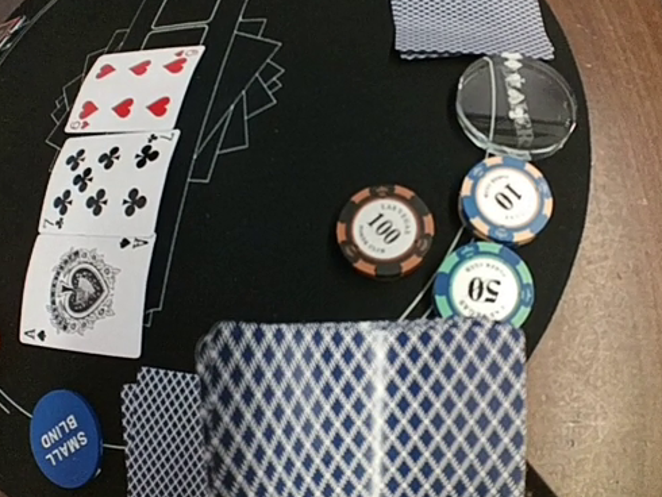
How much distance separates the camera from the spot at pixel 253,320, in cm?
about 19.2 cm
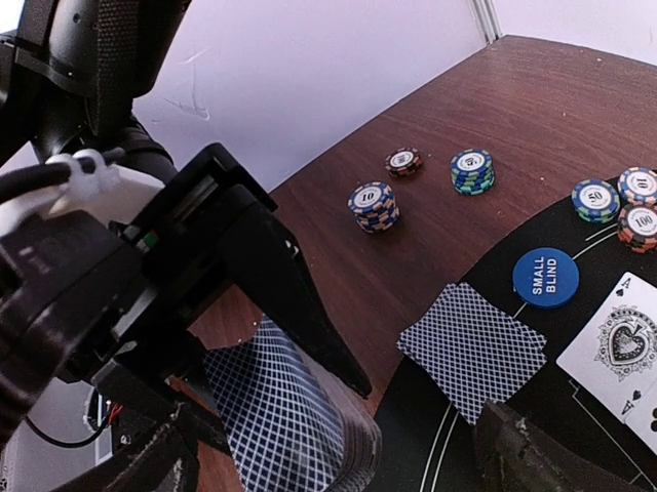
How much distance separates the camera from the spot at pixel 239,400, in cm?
about 11.7 cm
